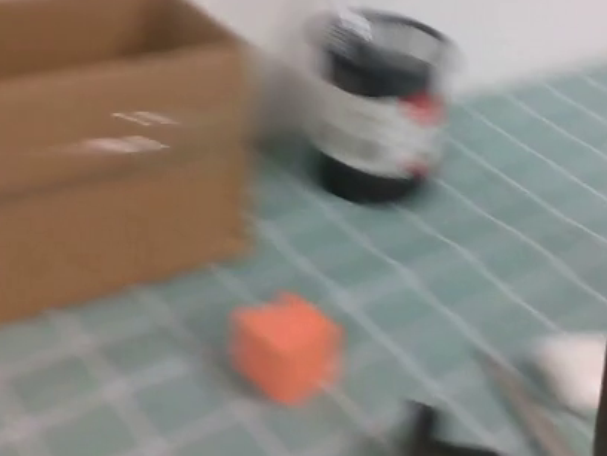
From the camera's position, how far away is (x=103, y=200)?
1.583ft

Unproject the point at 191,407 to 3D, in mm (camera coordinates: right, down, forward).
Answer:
(-57, 91, 464)

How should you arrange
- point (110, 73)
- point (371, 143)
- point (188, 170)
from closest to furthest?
point (110, 73) < point (188, 170) < point (371, 143)

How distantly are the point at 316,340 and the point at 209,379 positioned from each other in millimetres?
65

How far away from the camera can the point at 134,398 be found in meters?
0.47

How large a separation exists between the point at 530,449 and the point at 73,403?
23.1 cm

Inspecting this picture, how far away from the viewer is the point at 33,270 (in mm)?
489

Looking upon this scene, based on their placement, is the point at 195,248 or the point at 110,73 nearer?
the point at 110,73

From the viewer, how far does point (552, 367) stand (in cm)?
48.3

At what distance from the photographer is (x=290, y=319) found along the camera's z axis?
46.3cm

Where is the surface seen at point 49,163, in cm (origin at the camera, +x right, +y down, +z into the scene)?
(-12.4, -3.2, 44.8)

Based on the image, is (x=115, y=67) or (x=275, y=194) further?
(x=275, y=194)

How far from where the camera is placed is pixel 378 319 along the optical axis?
52.8cm

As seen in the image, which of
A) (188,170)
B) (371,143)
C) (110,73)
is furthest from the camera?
(371,143)

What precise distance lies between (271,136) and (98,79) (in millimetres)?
265

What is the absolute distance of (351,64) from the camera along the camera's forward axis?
0.57 meters

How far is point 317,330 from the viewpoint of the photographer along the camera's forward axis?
0.46m

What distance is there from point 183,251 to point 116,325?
57 millimetres

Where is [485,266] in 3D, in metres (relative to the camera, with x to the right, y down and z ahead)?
(0.117, 0.025, 0.578)

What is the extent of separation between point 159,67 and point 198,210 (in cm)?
10.1

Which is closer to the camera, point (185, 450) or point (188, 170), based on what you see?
point (185, 450)

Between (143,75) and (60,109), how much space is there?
0.141 feet

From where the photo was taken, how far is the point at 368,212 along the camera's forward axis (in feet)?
2.03
